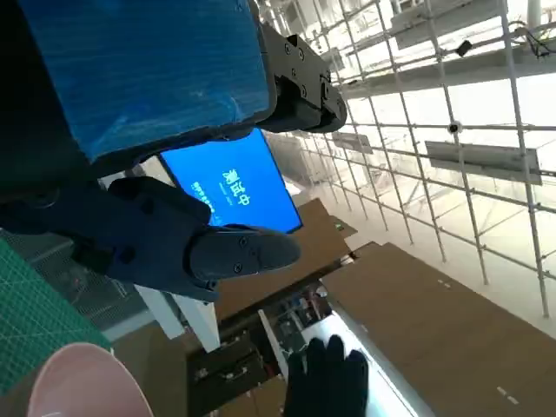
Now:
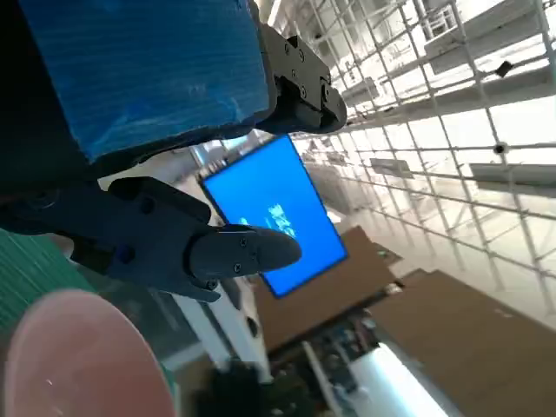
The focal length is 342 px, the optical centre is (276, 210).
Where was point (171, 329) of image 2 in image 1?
[118, 297]
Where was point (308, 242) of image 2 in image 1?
[263, 211]
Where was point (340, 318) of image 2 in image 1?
[295, 287]
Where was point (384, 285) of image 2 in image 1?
[339, 257]
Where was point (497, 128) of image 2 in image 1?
[453, 107]
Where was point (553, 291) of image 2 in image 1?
[489, 264]
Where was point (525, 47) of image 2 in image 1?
[484, 28]
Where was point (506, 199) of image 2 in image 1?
[455, 177]
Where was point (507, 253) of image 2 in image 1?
[453, 228]
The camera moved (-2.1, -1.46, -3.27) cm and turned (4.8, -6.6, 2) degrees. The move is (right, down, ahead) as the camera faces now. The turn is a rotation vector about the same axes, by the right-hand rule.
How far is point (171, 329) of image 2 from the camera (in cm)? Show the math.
Same point in image 1: (118, 297)
Lens distortion: small
Without the rotation = (118, 297) rotated by (-4.8, 6.6, -2) degrees = (164, 328)
Parallax in x = 164 − 171 = -7 px, too small to triangulate
Estimated depth ≈ 142.9 cm
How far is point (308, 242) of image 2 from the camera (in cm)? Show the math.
Same point in image 1: (263, 211)
Lens distortion: small
Without the rotation = (263, 211) rotated by (-4.8, 6.6, -2) degrees = (303, 240)
Parallax in x = 303 − 308 = -5 px, too small to triangulate
Estimated depth ≈ 129.5 cm
